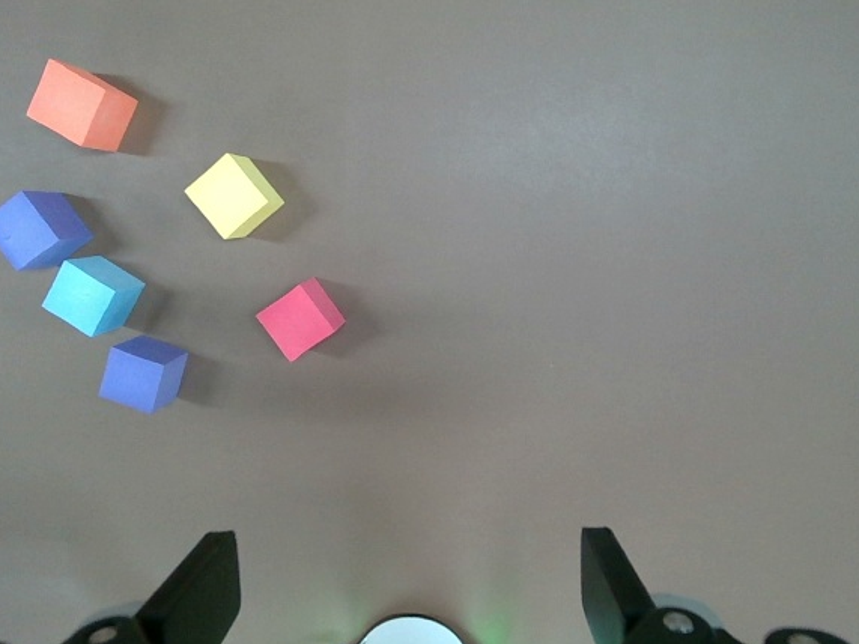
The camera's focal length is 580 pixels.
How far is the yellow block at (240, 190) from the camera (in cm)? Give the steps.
Actual span: about 7.0 cm
Edges: (208, 218), (261, 174)
Span in the image = sqrt((261 - 208)^2 + (218 - 174)^2) = 69 px
Depth = focal length * actual span / span in the image = 580 * 7.0 / 69 = 58.8 cm
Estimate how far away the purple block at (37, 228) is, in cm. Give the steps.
Actual span: about 8.1 cm
Edges: (4, 254), (70, 204)
Span in the image = sqrt((70 - 4)^2 + (254 - 204)^2) = 83 px
Depth = focal length * actual span / span in the image = 580 * 8.1 / 83 = 56.6 cm
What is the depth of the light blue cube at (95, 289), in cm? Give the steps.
Actual span: about 7.6 cm
Edges: (74, 325), (111, 263)
Span in the image = sqrt((111 - 74)^2 + (325 - 263)^2) = 72 px
Depth = focal length * actual span / span in the image = 580 * 7.6 / 72 = 61.2 cm
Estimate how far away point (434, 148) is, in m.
0.623
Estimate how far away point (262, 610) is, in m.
0.748
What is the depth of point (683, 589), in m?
0.717
